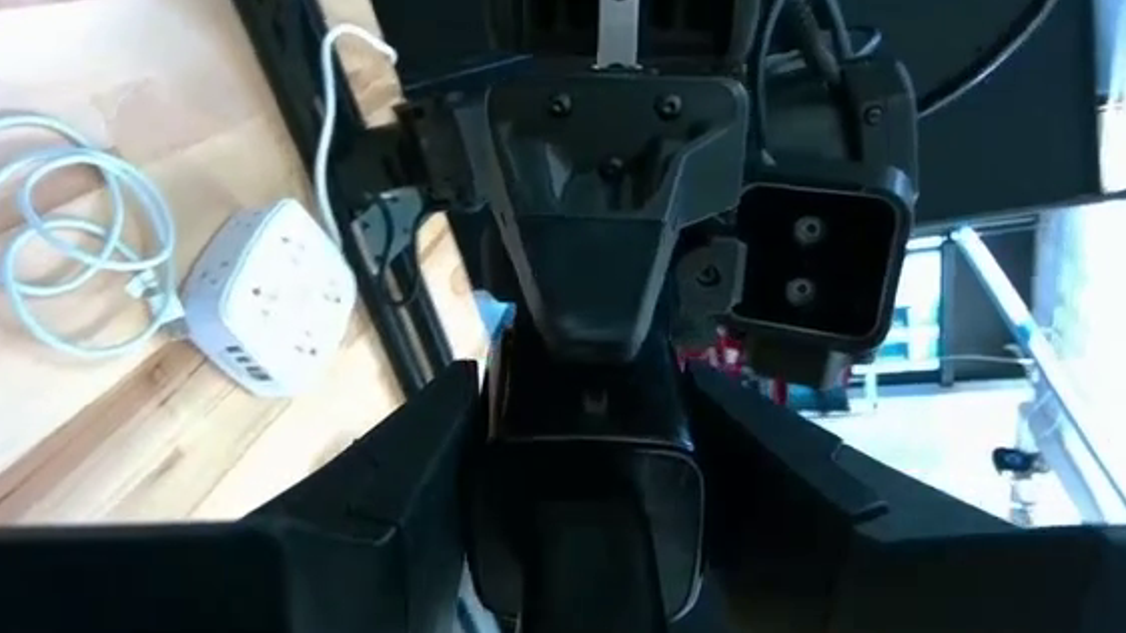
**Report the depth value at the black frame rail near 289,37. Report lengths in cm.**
In this image, the depth of the black frame rail near 289,37 is roughly 47.8cm.

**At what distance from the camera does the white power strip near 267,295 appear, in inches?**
Measured from the camera, the white power strip near 267,295 is 15.8in away.

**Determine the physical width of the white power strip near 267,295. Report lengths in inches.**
To fit around the white power strip near 267,295, the fingers should spread 4.4in.

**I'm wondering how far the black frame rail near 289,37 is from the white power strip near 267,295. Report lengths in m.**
Measured in 3D, the distance from the white power strip near 267,295 to the black frame rail near 289,37 is 0.204m.

